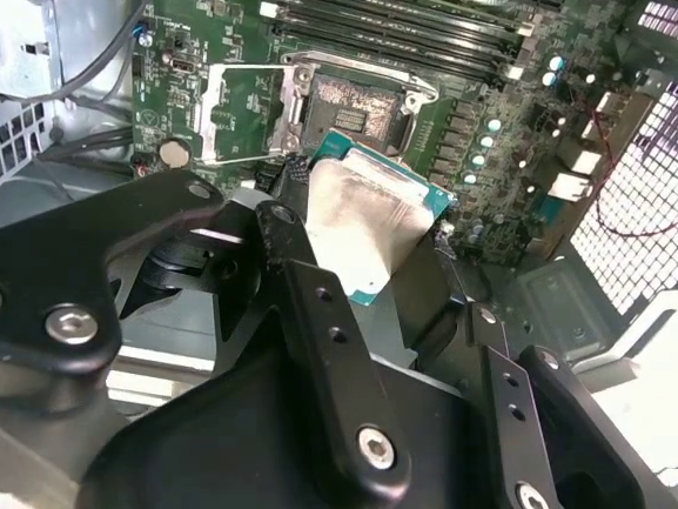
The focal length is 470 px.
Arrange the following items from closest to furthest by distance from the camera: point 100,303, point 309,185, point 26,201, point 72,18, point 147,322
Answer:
point 100,303 < point 309,185 < point 147,322 < point 72,18 < point 26,201

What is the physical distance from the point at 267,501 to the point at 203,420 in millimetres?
13

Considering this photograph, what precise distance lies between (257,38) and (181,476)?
0.276 meters

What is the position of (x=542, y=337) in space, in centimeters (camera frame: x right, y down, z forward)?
(12.4, 5.1, 28.8)

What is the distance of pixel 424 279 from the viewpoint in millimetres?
140

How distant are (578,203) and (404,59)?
5.96 inches

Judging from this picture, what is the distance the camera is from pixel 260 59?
286 millimetres

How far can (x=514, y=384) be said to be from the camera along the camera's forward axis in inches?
3.71

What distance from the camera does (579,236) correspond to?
1.023 feet

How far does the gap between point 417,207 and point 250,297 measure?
0.208 feet

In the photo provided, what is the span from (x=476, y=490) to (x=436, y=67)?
0.267 metres

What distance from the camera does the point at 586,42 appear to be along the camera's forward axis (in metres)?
0.279

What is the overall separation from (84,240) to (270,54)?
0.243 m

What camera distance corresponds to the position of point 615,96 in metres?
0.284

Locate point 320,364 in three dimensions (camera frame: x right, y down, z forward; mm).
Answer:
(-3, 17, 70)

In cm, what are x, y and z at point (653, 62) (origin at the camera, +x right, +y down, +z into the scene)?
(18.2, -11.1, 26.8)

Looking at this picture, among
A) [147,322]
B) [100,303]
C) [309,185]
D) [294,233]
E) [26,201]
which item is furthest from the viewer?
[26,201]

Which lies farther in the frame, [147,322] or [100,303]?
[147,322]

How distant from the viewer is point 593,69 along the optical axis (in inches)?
11.33

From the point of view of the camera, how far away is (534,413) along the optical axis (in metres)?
0.088

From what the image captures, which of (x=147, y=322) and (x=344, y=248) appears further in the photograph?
(x=147, y=322)

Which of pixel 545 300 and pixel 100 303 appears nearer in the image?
pixel 100 303

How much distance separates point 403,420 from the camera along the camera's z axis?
0.255 ft
